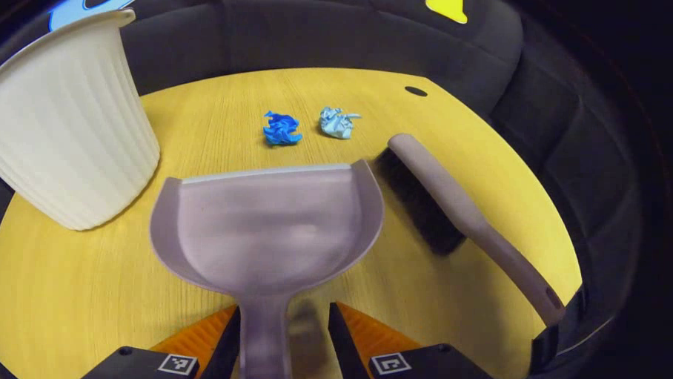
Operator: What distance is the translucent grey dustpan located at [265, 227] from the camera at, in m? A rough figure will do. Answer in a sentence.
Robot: Relative to the camera, the translucent grey dustpan located at [265, 227] sits at a depth of 0.18 m.
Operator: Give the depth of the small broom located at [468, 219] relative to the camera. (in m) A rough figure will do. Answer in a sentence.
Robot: The range from the camera to the small broom located at [468, 219] is 0.18 m.
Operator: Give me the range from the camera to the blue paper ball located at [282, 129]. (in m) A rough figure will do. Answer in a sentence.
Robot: Looking through the camera, the blue paper ball located at [282, 129] is about 0.27 m away.
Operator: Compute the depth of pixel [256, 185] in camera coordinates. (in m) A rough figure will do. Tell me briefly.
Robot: From the lens, pixel [256, 185] is about 0.19 m away.
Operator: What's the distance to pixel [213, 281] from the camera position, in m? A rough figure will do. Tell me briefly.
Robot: Pixel [213, 281] sits 0.14 m from the camera.
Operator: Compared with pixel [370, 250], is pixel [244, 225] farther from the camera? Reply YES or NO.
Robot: NO
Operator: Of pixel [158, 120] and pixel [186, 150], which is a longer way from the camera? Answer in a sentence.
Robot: Checking pixel [158, 120] against pixel [186, 150], the farther from the camera turns out to be pixel [158, 120].
